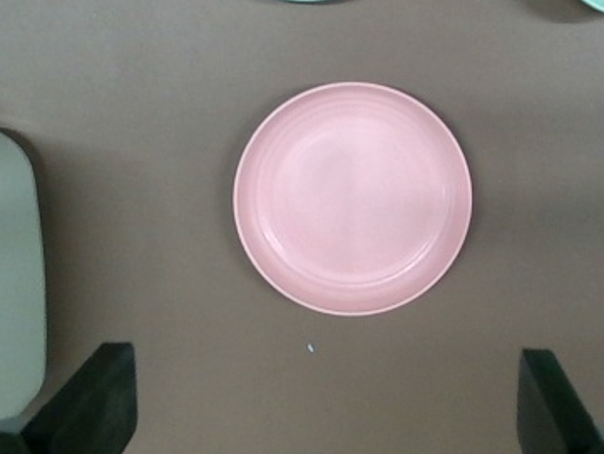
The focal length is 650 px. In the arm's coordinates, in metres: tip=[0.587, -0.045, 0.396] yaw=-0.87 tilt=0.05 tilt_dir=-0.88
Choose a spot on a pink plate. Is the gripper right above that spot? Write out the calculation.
Pink plate: at (352, 181)
Spot straight below the gripper: (337, 170)
Gap right in the image ~ 0.013 m
Gap up in the image ~ -0.011 m
Image right, in the arm's axes = (cos(yaw), sin(yaw)) = (cos(-0.87), sin(-0.87)) = (0.645, -0.764)
Image up, in the arm's axes = (-sin(yaw), cos(yaw)) = (0.764, 0.645)
Move = gap right * image right + gap up * image up = 0.013 * (0.645, -0.764) + (-0.011) * (0.764, 0.645) = (0.000, -0.017) m
Goal = tip + move = (0.587, -0.045) + (0.000, -0.017) = (0.587, -0.062) m
Length of the move = sqrt(0.000**2 + (-0.017)**2) = 0.017 m
Lined up (within 0.02 m)? 0.017 < 0.02, so yes
